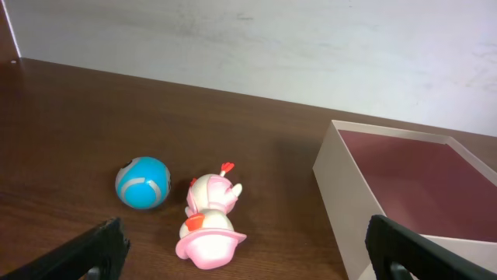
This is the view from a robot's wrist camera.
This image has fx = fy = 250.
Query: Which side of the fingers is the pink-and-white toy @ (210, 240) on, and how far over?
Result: left: 35 mm
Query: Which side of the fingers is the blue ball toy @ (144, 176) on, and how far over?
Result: left: 111 mm
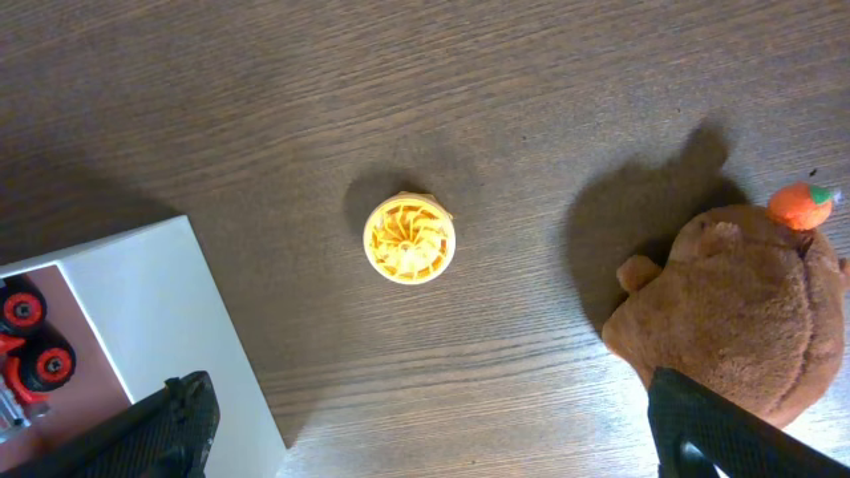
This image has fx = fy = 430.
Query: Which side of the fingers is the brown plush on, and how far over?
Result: right: 138 mm
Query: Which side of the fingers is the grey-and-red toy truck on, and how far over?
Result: left: 256 mm
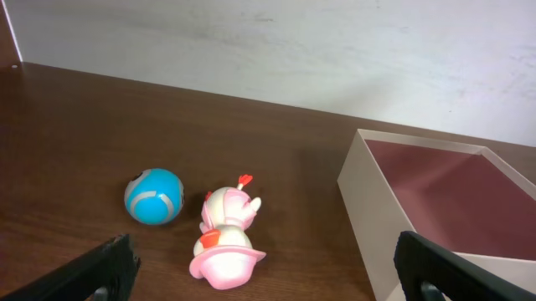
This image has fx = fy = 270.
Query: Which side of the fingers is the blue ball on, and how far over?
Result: left: 111 mm
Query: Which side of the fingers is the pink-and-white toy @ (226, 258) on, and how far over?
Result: left: 35 mm
